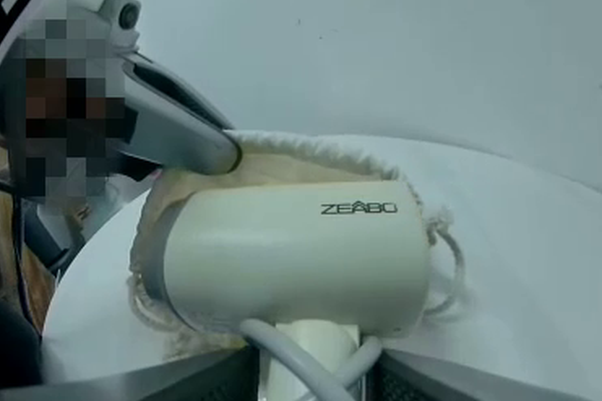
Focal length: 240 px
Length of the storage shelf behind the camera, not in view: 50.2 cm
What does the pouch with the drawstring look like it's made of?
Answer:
It looks like soft fabric.
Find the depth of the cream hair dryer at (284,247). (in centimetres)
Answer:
Approx. 8.7 cm.
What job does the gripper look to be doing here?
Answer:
It seems to be handling a hair dryer at a drawstring bag, either packing it or taking it out.
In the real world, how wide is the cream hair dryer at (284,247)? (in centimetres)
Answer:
Approx. 5.4 cm.
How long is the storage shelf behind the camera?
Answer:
The storage shelf is 50.2 cm long.
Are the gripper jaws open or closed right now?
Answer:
The jaws look open, with a gap between them at the bottom of the view.
